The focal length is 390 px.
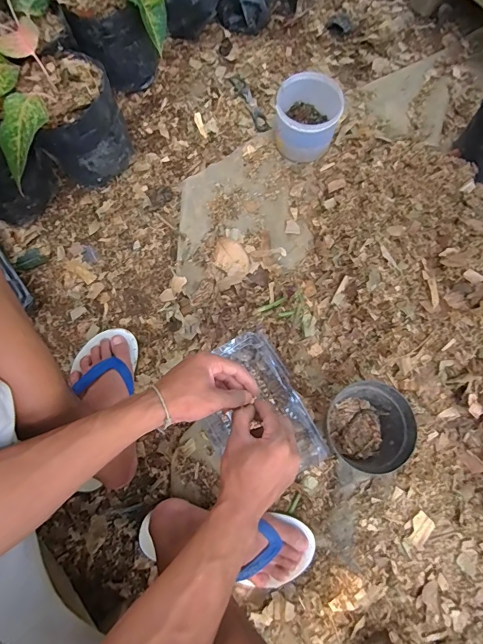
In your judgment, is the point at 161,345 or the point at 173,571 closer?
the point at 173,571

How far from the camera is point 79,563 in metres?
0.59

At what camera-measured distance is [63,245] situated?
75.8 centimetres

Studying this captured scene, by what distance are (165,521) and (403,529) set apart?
35.9 centimetres

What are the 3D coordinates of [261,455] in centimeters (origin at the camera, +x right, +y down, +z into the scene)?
(2.1, 14.6, 42.3)

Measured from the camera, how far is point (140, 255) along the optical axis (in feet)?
2.45

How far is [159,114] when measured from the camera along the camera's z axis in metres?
0.82

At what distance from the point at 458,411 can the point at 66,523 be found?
0.65 m

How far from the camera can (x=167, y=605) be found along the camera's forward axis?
33.9cm

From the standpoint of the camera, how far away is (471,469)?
619 millimetres

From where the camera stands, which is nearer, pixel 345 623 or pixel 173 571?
pixel 173 571

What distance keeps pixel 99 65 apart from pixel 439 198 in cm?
66.1

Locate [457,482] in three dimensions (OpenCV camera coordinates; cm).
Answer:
(34.0, 25.4, 61.4)

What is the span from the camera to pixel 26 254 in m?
0.75

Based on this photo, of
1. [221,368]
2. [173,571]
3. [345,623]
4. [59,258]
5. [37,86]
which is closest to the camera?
[173,571]

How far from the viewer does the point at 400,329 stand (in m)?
0.63

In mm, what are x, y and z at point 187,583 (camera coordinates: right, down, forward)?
(-49, 239, 355)

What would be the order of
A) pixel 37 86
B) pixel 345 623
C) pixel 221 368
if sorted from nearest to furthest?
1. pixel 221 368
2. pixel 345 623
3. pixel 37 86

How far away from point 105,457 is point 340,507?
0.39 m

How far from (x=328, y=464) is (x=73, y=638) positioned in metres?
0.40

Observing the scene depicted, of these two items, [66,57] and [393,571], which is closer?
[393,571]

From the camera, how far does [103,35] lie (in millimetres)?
705

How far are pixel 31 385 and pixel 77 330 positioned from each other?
1.120 feet
